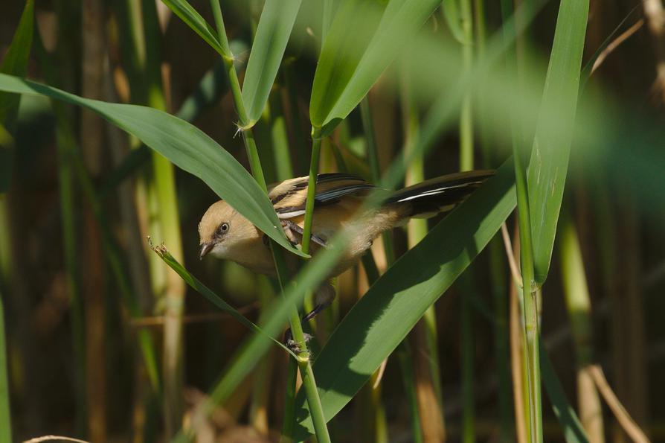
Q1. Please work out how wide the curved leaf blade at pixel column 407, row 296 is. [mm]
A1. 23 millimeters

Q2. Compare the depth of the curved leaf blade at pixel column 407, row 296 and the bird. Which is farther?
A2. the bird

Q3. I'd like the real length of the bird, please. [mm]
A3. 150 millimeters

